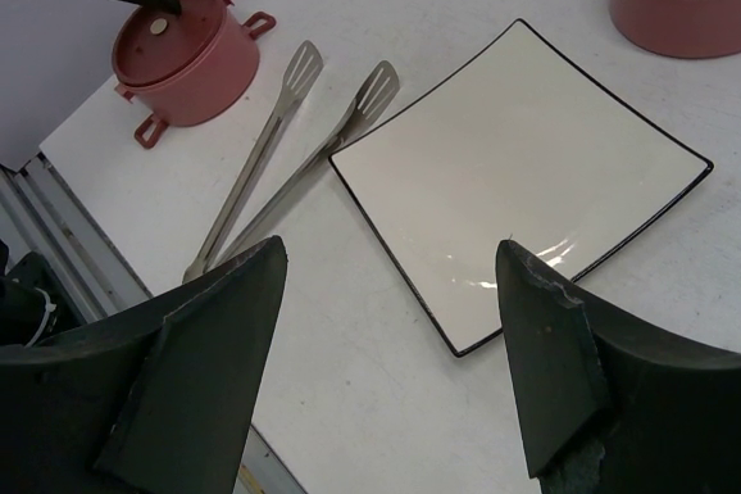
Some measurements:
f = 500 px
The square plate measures 8 inches across.
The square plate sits 16 inches from the camera.
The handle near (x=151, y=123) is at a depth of 23 inches.
